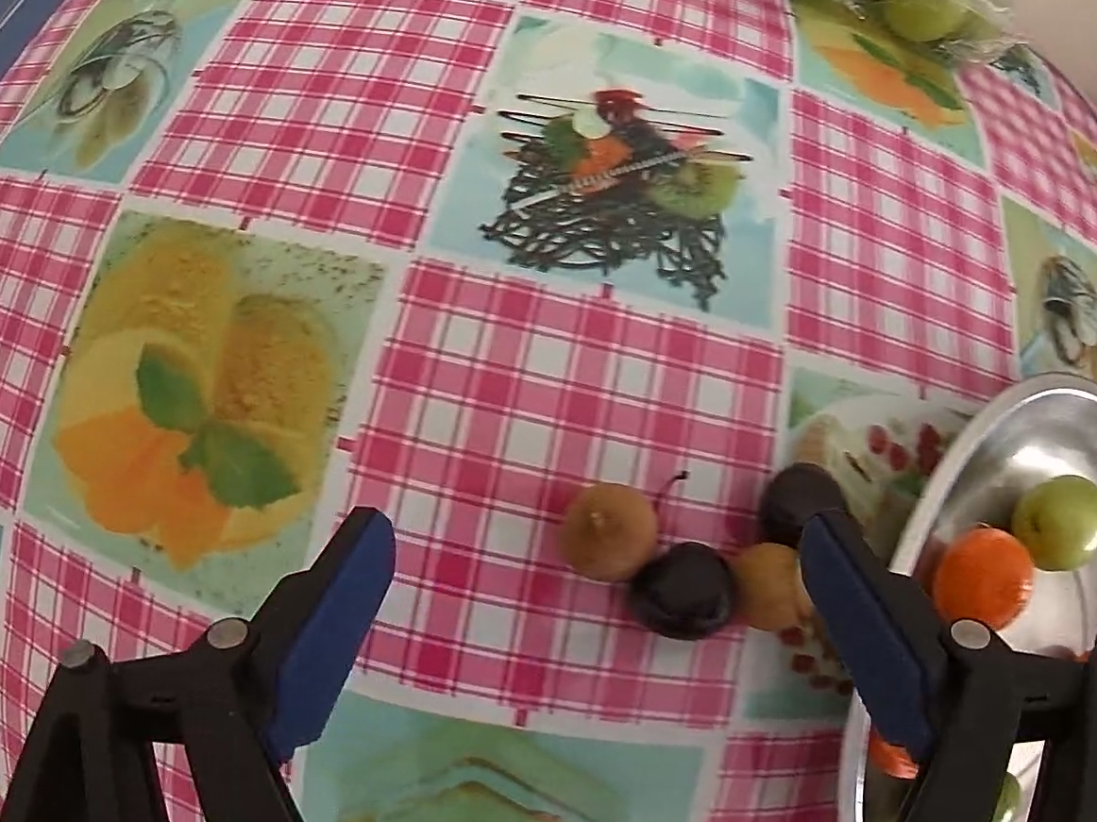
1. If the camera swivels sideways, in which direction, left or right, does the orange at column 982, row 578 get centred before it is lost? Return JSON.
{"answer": "right"}
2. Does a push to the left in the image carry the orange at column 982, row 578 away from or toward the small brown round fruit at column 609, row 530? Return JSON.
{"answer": "toward"}
